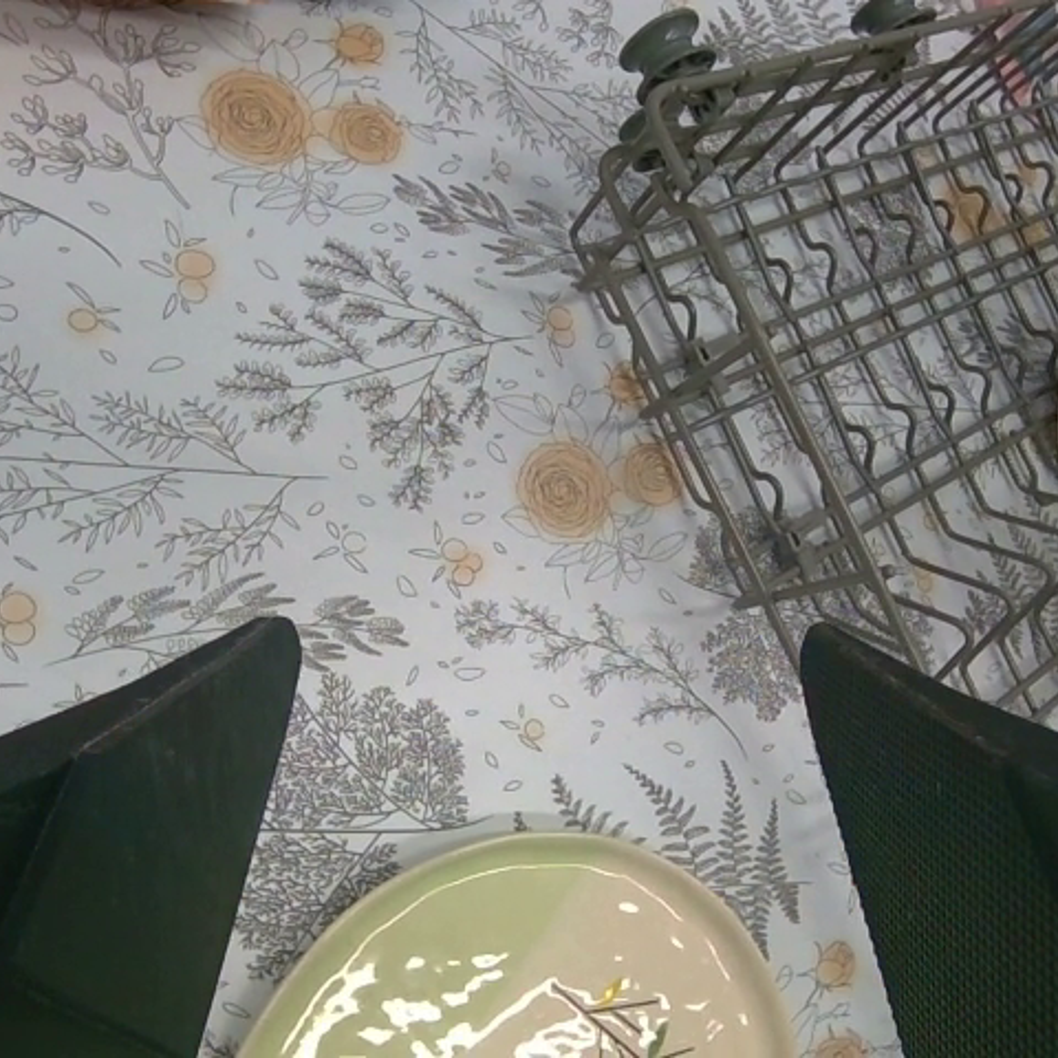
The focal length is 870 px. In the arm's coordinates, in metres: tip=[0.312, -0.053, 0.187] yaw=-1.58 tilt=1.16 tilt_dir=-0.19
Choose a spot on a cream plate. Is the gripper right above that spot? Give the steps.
Cream plate: pixel (521, 946)
Where the gripper would land: (365, 697)
Gap right in the picture: about 0.057 m
Gap up in the picture: about -0.083 m
Picture right, in the arm's axes = (cos(yaw), sin(yaw)) = (cos(-1.58), sin(-1.58)) = (-0.009, -1.000)
Picture up, in the arm's axes = (-sin(yaw), cos(yaw)) = (1.000, -0.009)
Move = gap right * picture right + gap up * picture up = 0.057 * (-0.009, -1.000) + (-0.083) * (1.000, -0.009) = (-0.084, -0.056) m
Goal = tip + move = (0.312, -0.053) + (-0.084, -0.056) = (0.228, -0.109) m
Distance to move = sqrt((-0.084)^2 + (-0.056)^2) = 0.101 m
Lined up (within 0.02 m)? 0.101 >= 0.02, so no
